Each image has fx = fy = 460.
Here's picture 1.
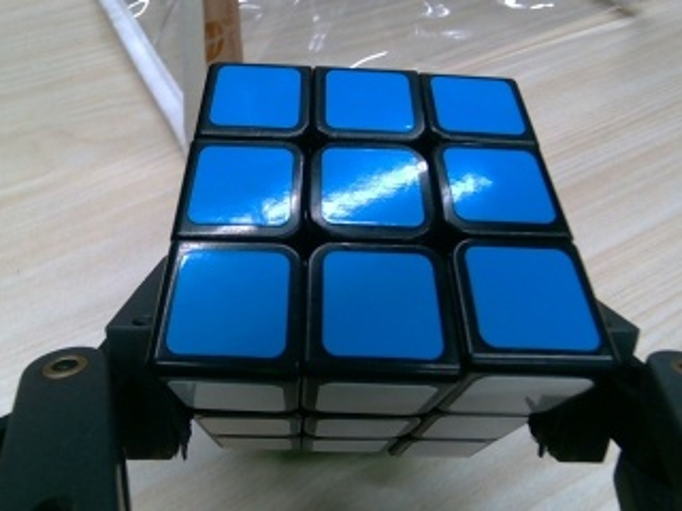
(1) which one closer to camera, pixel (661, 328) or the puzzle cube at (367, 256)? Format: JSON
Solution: {"answer": "puzzle cube at (367, 256)"}
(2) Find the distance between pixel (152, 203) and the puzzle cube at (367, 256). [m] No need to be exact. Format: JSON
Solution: {"answer_m": 0.13}
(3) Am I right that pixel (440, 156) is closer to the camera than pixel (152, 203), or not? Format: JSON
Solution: {"answer": true}
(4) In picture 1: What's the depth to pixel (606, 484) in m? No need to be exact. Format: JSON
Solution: {"answer_m": 0.12}
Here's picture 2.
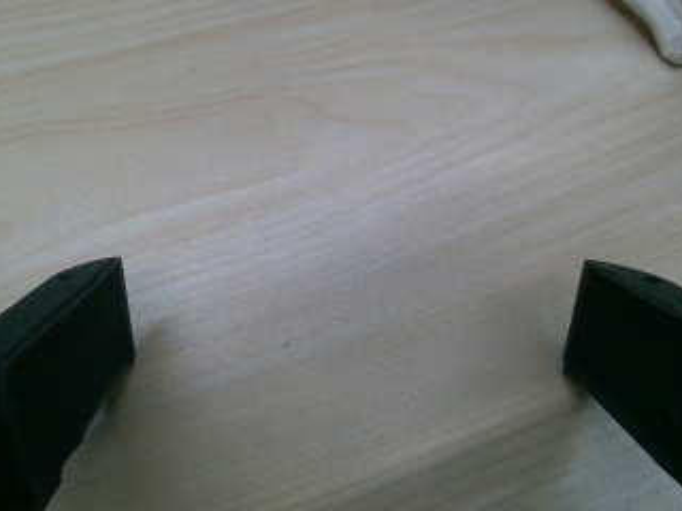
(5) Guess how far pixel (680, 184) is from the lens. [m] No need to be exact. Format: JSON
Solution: {"answer_m": 0.13}
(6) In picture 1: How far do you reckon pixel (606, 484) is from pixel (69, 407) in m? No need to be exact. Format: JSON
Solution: {"answer_m": 0.13}
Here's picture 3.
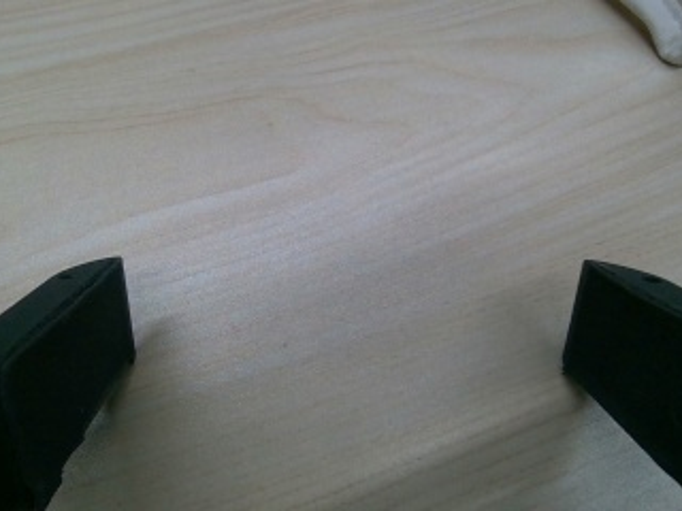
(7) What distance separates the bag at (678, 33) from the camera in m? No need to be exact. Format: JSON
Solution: {"answer_m": 0.14}
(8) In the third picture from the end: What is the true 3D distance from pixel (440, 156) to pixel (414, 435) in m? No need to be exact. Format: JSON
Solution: {"answer_m": 0.05}
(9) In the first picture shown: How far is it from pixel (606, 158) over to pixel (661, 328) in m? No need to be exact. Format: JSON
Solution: {"answer_m": 0.08}
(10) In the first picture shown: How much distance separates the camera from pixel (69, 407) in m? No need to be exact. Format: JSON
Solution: {"answer_m": 0.05}
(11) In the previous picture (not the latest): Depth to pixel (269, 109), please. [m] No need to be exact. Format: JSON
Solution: {"answer_m": 0.13}
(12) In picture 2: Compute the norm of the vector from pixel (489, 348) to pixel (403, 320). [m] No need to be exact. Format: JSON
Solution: {"answer_m": 0.02}
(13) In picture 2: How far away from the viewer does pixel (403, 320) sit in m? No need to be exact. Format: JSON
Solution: {"answer_m": 0.10}
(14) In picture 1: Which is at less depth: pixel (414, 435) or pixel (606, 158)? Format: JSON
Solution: {"answer": "pixel (414, 435)"}
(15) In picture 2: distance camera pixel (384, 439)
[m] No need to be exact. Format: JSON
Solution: {"answer_m": 0.09}
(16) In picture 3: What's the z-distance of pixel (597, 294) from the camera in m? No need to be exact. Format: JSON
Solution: {"answer_m": 0.08}
